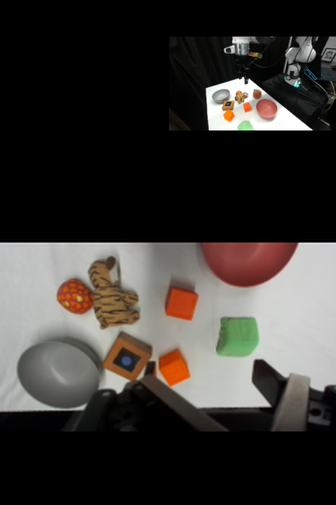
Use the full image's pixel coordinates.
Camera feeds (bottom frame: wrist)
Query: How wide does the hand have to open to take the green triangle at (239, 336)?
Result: 8 centimetres
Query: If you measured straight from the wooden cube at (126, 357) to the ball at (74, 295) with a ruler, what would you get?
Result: 17 centimetres
